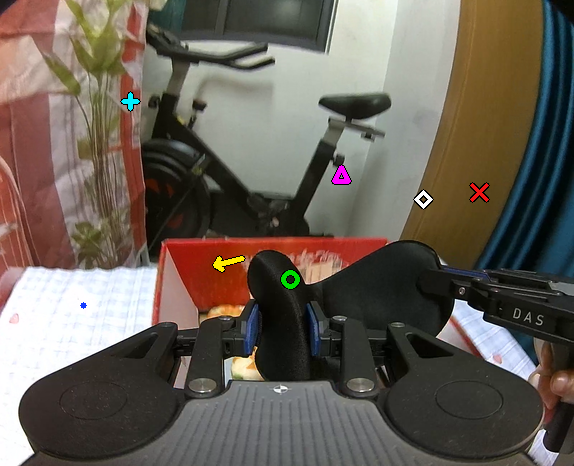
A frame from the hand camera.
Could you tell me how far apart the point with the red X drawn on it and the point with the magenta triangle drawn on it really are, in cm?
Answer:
About 70.0 centimetres, straight-line.
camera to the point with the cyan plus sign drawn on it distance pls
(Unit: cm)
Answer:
It's 61.9 centimetres away.
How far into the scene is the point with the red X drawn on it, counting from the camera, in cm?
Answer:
Around 59.3 centimetres.
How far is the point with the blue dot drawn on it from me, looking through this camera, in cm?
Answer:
Roughly 31.9 centimetres.
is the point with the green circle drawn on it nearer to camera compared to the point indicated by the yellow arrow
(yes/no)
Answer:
yes
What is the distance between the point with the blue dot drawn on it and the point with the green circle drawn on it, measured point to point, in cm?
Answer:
My estimate is 37.0 centimetres.
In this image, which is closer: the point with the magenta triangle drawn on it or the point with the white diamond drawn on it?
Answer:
The point with the white diamond drawn on it is closest.
